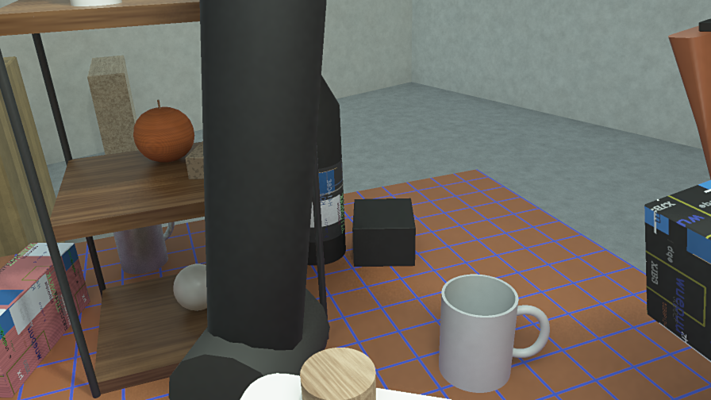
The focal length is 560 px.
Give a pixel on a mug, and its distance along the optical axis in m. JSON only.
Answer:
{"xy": [482, 338], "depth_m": 0.566}

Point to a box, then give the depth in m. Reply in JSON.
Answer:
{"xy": [383, 232], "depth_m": 0.809}

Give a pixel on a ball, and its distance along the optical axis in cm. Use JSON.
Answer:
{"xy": [191, 287], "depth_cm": 68.6}

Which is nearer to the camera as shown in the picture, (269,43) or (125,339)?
(269,43)

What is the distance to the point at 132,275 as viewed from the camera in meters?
0.83

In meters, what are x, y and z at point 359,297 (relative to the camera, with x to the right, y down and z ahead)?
(0.005, 0.133, 0.763)

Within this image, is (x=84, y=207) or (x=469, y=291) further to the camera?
(x=469, y=291)

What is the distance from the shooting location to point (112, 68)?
8.520 feet

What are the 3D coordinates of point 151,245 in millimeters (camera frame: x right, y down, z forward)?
(-302, 67, 827)

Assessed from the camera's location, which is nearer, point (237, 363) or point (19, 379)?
point (237, 363)

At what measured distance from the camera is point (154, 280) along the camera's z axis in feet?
2.58

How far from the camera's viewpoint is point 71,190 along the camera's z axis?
1.981 feet

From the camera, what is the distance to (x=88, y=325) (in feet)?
2.38

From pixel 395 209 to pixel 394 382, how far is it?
31.1 cm

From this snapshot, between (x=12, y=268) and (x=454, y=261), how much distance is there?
23.10 inches

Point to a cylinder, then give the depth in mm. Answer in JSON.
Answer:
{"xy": [338, 375], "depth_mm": 328}

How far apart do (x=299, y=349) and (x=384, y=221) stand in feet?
1.22

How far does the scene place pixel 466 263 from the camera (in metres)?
0.83

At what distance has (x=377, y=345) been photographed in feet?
2.20

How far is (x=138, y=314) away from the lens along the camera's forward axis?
2.345ft

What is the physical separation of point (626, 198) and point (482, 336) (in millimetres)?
2187
